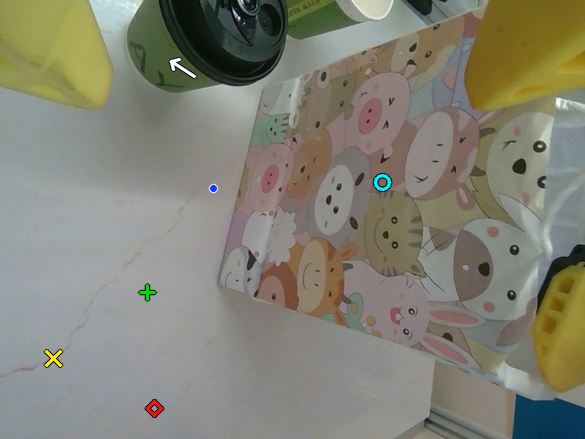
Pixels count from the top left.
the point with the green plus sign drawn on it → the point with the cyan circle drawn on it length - 9 inches
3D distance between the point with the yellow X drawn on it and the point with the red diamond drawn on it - 4 inches
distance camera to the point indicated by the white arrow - 9 inches
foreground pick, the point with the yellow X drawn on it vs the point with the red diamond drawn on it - The point with the yellow X drawn on it
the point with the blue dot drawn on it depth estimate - 14 inches
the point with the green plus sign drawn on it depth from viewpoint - 12 inches
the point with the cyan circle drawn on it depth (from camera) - 9 inches
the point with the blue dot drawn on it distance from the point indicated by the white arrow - 5 inches
